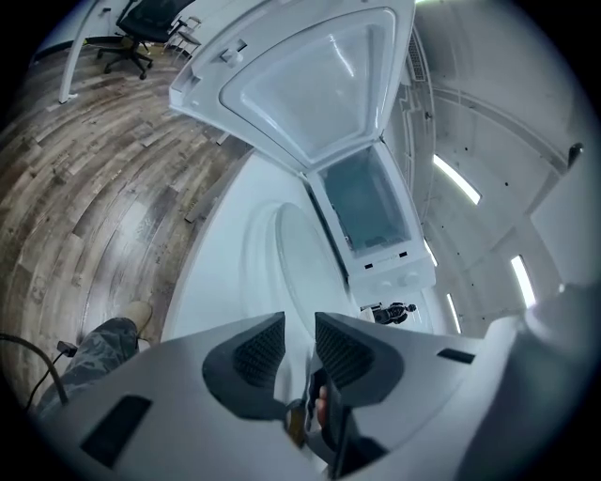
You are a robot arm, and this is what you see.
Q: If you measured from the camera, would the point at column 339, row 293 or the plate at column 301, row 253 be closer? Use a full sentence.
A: Of the point at column 339, row 293 and the plate at column 301, row 253, the one in front from the camera's view is the plate at column 301, row 253.
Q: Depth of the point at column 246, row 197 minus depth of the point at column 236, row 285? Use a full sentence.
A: Measured from the camera, the point at column 246, row 197 sits behind the point at column 236, row 285 by 1.9 in.
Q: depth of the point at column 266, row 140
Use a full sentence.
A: Along the camera's viewing axis, the point at column 266, row 140 is 7.1 in out.
